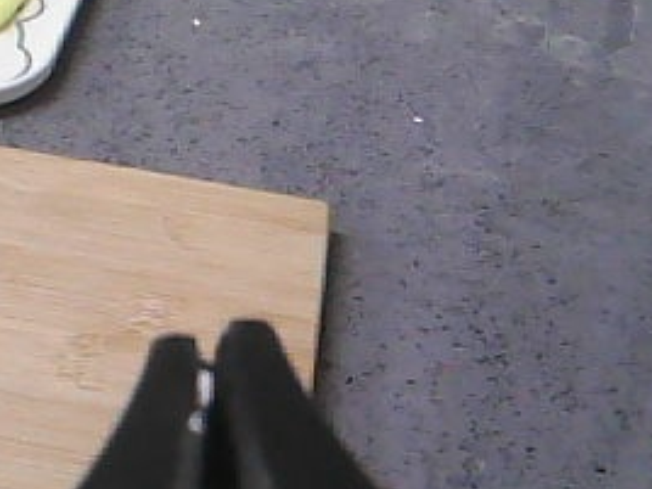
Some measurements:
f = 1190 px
Question: In terms of distance from the camera, does the surface at (280, 329) exceed the surface at (492, 76)?
Answer: No

Question: Depth to the surface at (594, 203), please. Give it in mm. Roughly is fine.
Answer: 484 millimetres

Question: What's the distance from my viewpoint to the surface at (538, 465)? Give it in mm. Roughly is fine.
Answer: 375 millimetres

